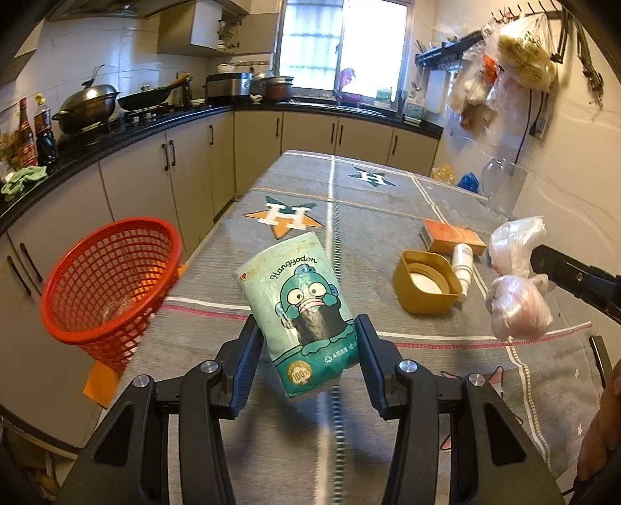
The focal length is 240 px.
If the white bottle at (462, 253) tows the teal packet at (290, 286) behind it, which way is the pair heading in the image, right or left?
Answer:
right
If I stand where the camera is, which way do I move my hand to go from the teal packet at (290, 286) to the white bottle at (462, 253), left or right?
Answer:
right
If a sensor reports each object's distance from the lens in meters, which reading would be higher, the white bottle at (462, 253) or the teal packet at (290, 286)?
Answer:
the white bottle
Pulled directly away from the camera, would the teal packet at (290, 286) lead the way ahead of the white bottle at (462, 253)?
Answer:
no
